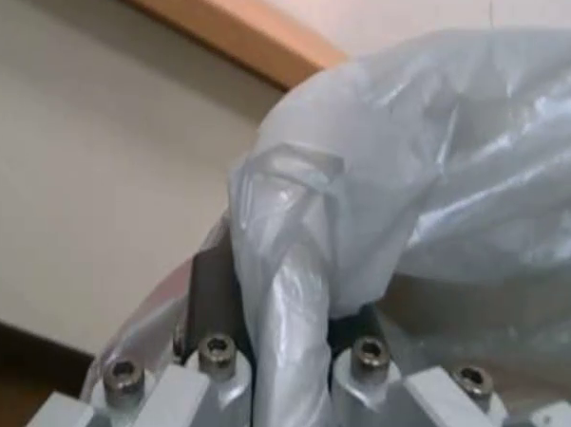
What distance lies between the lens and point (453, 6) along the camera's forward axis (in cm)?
53.1

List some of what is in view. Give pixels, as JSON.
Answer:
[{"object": "grey film", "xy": [292, 353]}]

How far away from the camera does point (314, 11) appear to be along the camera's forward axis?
0.501 metres

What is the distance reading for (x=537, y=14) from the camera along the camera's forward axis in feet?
1.814

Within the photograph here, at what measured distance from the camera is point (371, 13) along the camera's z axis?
1.687 ft

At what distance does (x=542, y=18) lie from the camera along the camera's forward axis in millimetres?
556

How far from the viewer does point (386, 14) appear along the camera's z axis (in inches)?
20.37
